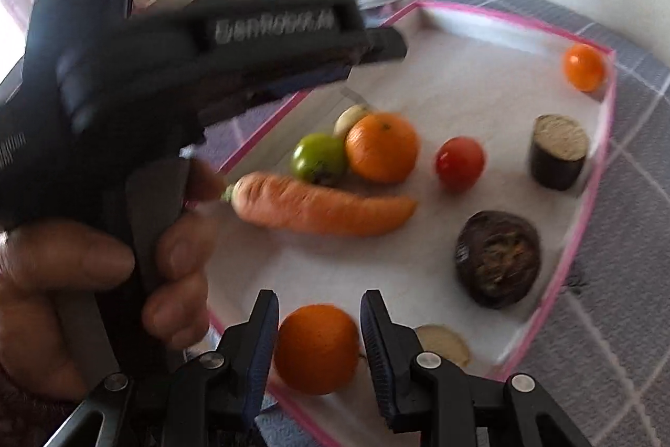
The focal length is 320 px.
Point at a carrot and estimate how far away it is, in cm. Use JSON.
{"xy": [262, 198], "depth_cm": 17.3}
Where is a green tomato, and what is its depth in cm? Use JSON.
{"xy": [318, 160], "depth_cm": 17.7}
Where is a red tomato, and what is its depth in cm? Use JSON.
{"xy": [460, 160], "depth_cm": 14.8}
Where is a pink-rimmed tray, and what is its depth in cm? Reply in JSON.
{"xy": [478, 72], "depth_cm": 21.1}
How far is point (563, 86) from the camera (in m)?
0.175
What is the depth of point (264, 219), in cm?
17.5
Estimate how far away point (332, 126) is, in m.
0.230
